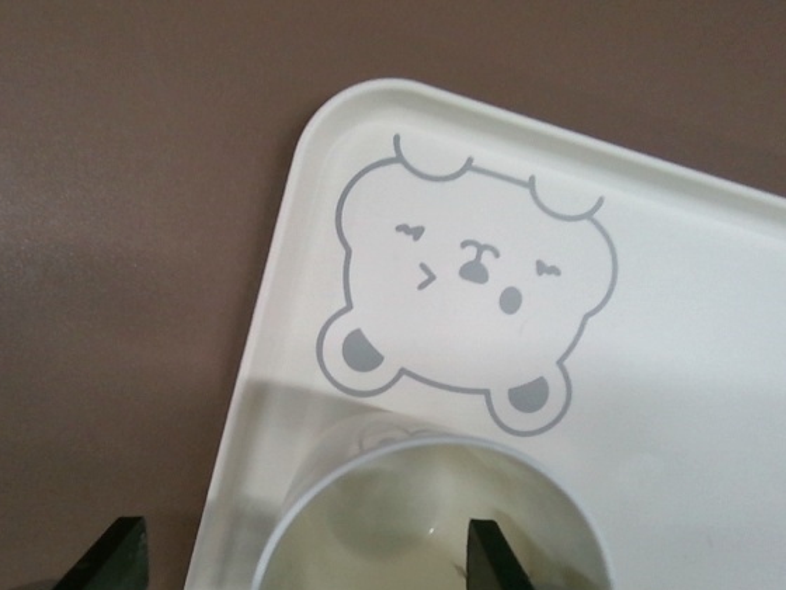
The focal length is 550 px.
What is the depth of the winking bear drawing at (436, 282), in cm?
19.9
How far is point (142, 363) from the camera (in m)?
0.186
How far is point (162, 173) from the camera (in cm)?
18.3
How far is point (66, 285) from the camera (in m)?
0.182
